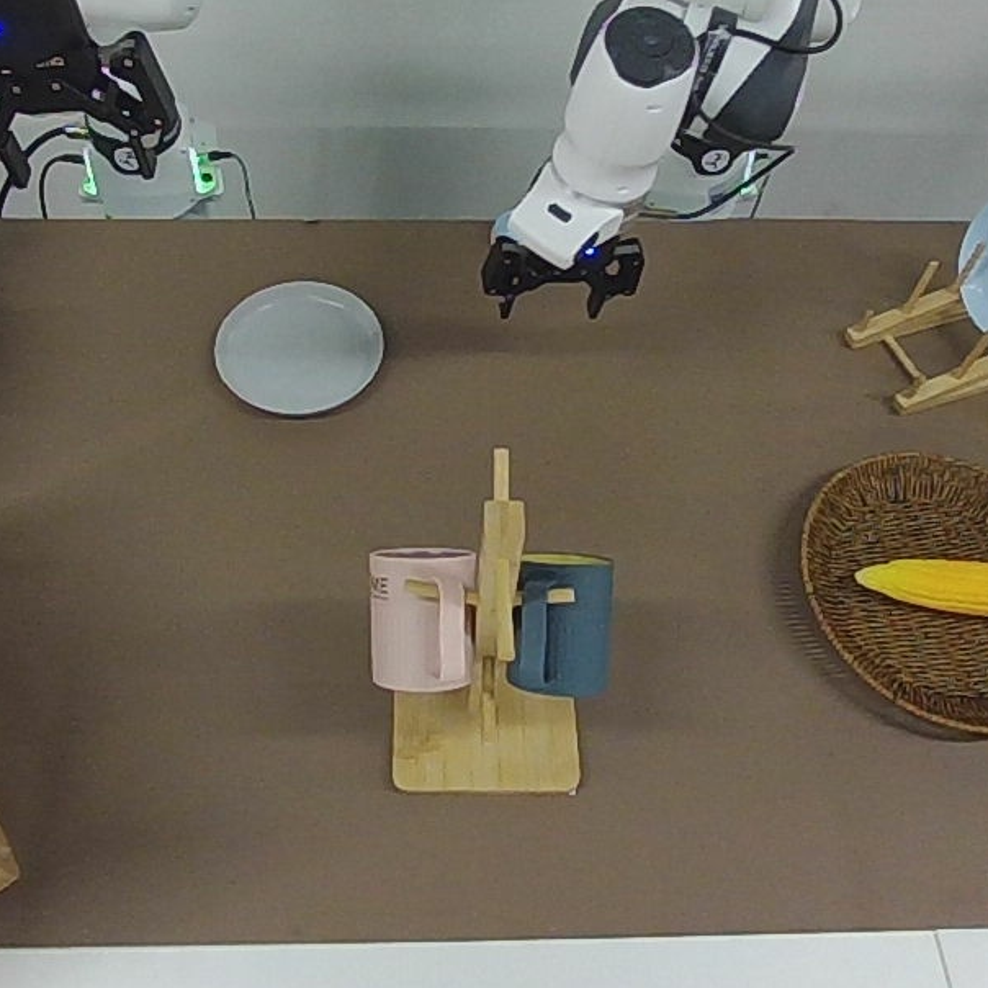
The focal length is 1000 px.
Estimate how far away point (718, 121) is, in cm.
82.4
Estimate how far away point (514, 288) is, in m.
0.981
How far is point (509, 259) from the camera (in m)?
0.940
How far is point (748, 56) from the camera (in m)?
0.803
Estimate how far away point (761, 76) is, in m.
0.800
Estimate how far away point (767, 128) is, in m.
0.823
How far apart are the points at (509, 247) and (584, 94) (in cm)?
20.4
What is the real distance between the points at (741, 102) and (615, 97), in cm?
12.6
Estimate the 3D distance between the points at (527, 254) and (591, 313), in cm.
12.3
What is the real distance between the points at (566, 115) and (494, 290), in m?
0.217
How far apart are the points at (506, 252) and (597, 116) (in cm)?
19.7
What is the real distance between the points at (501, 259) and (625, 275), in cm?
13.1
